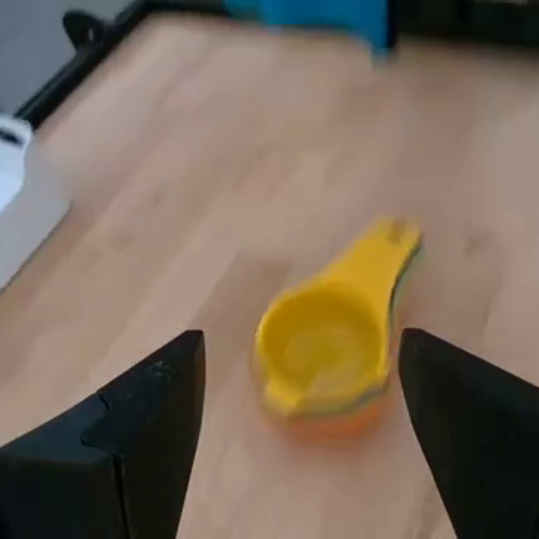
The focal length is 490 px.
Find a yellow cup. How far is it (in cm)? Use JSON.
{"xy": [322, 343], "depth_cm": 29.7}
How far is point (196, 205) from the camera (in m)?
0.421
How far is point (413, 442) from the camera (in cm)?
28.2
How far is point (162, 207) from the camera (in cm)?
42.8
